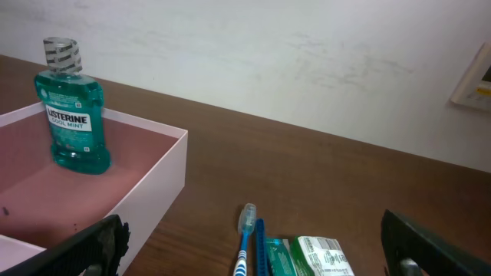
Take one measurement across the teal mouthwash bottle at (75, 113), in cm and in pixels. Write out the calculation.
Real size ≈ 17.5 cm
Edge pixels: (56, 37), (90, 173)
Size in pixels = √((90 - 56)² + (173 - 37)²) = 140 px
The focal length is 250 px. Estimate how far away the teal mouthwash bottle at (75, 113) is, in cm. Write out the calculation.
Distance = focal length · real size / size in pixels = 250 · 17.5 / 140 = 31.2 cm
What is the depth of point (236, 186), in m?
0.387
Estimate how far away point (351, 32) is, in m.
0.511
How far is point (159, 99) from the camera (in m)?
0.623
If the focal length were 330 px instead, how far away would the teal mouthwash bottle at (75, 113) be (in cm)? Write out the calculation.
Distance = focal length · real size / size in pixels = 330 · 17.5 / 140 = 41.2 cm
